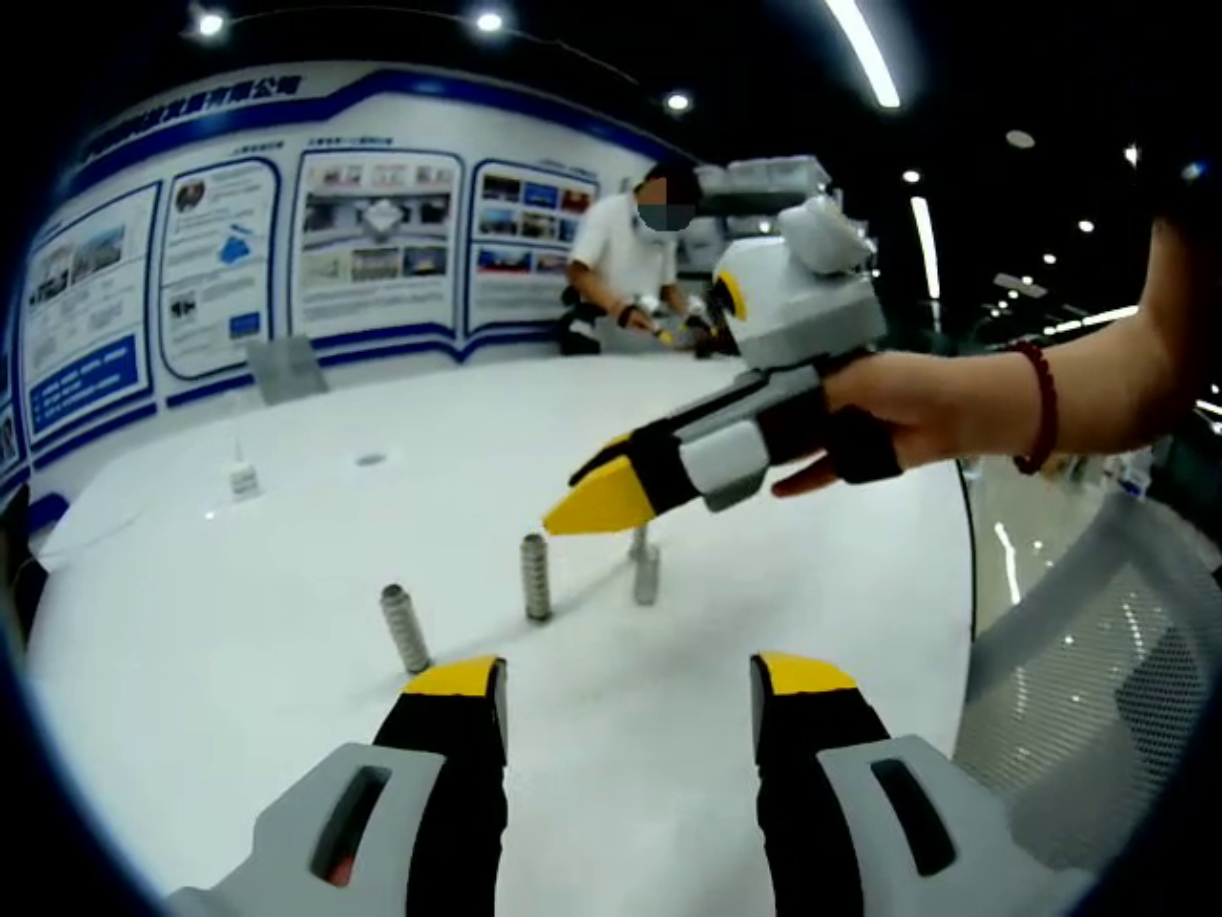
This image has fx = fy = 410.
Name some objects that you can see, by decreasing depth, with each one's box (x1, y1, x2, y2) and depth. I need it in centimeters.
gray ribbed metal cylinder: [634, 544, 661, 606]; 27.4 cm
gray ribbed metal cylinder: [521, 533, 552, 621]; 21.6 cm
gray ribbed metal cylinder: [380, 583, 432, 674]; 15.9 cm

